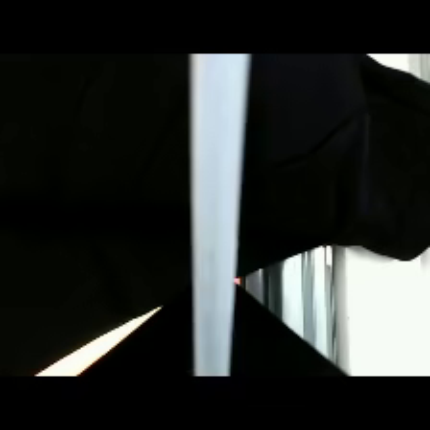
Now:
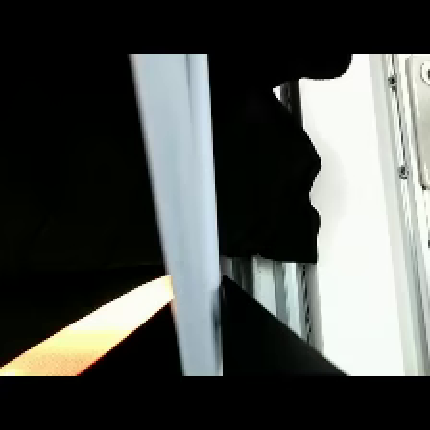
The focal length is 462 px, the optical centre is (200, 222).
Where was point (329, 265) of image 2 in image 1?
[359, 284]
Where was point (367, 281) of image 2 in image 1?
[396, 302]
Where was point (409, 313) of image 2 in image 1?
out of view
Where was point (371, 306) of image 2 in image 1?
[399, 328]
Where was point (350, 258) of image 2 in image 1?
[381, 277]
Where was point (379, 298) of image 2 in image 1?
[407, 320]
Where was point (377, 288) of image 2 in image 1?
[405, 311]
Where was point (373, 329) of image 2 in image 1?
[399, 351]
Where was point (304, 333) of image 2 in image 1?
[330, 350]
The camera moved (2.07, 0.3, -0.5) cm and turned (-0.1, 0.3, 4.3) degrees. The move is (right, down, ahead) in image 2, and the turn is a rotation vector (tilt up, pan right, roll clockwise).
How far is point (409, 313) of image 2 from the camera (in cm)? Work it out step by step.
Same point in image 1: out of view, so can't triangulate
Depth ≈ 33.4 cm
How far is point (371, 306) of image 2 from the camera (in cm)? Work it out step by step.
Same point in image 1: (399, 328)
Lens distortion: small
With the camera's turn undone = (399, 328) rotated by (0.1, -0.3, -4.3) degrees = (403, 312)
Parallax in x = 403 - 371 = 32 px
Pixels from centre = 403 - 200 = 203 px
Depth = (focal length * move right - pixels from centre * move ahead) / parallax = (462 * 2.07 - 203 * (-0.5)) / 32 = (956.34 - (-101.5)) / 32 = 1057.84 / 32 = 33.1 cm
